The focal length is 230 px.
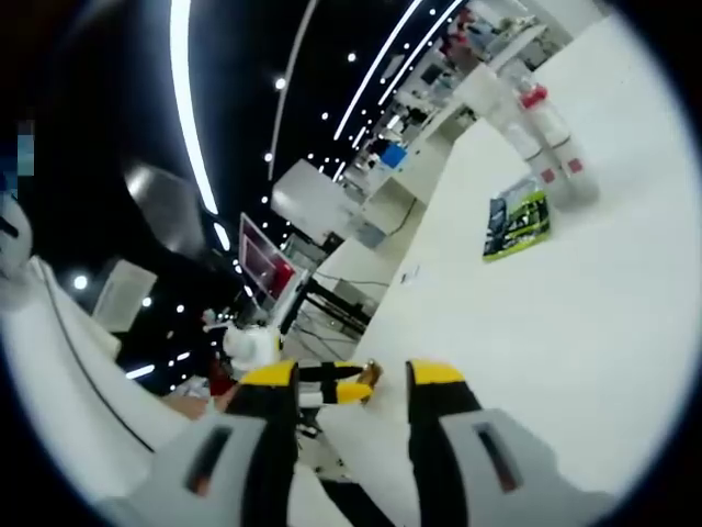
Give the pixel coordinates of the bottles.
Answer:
(545, 139)

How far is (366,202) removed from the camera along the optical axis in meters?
3.64

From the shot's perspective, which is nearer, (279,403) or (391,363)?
(279,403)

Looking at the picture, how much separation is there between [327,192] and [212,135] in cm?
280.5

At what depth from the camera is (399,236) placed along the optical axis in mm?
3465

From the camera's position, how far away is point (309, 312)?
1.77m

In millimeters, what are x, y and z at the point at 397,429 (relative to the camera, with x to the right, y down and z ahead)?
(54, 203, 219)

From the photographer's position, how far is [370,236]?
4.37m

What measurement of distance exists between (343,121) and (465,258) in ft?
18.14

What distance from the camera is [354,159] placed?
16.674 feet

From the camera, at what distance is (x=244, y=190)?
387.6cm

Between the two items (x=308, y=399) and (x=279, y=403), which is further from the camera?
(x=308, y=399)

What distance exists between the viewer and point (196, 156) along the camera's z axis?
69.27 inches

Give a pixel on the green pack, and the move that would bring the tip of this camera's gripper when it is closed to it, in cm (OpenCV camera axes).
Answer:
[516, 225], offset (21.3, -10.4, 12.7)

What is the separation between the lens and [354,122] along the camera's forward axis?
499.6 cm

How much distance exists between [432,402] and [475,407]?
17 mm

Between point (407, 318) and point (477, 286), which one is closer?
point (477, 286)

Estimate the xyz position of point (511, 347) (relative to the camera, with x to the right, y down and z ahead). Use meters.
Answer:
(0.151, 0.082, 0.169)

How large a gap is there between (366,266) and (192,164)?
2.08 metres
